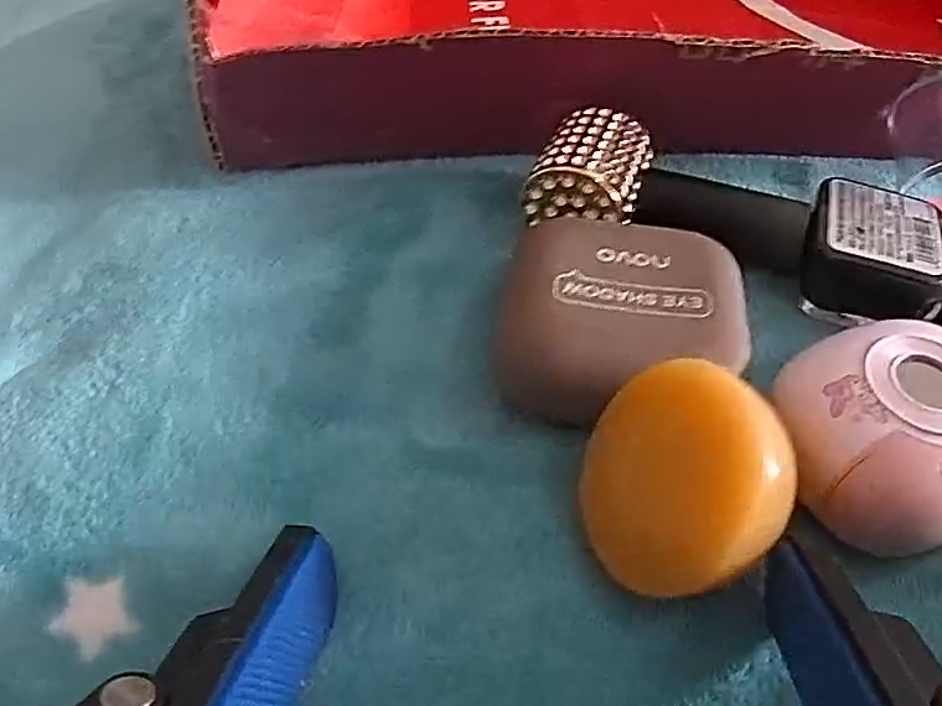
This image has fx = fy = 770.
- In a top-bottom mirrored copy of this photo, which side shows the low cardboard box at <678, 118>, left or right?
[a] left
[b] right
- b
- Turning the camera which way, left or right, would fail to move the pink round case at <907, 434> toward the centre of the frame?
[a] left
[b] right
- a
- Would cropping away the right half of the photo leave the part of the low cardboard box at <678, 118> in it?
[a] yes
[b] no
- b
- Rotating the image by a full turn, which half holds the orange dome, left or right?
[a] right
[b] left
- a
